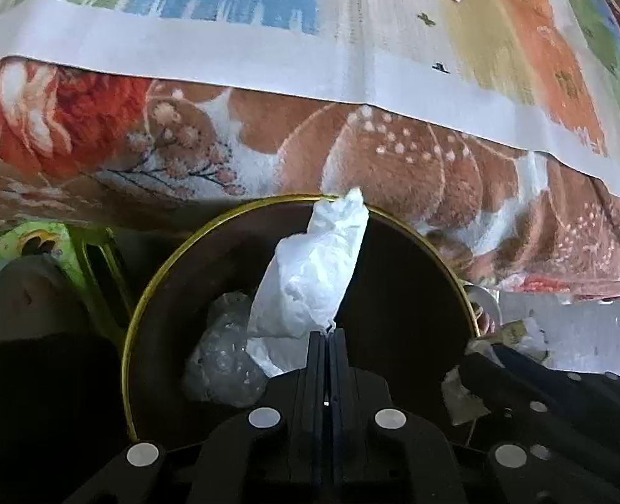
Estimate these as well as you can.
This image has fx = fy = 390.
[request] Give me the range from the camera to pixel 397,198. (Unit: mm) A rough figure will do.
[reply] 243
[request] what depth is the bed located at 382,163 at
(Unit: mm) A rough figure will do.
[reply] 222
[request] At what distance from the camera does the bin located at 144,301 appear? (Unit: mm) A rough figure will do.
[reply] 202
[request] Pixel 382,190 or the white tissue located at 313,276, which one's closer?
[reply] white tissue located at 313,276
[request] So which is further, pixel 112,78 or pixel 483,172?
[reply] pixel 483,172
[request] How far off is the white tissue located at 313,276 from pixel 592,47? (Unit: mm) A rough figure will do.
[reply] 532
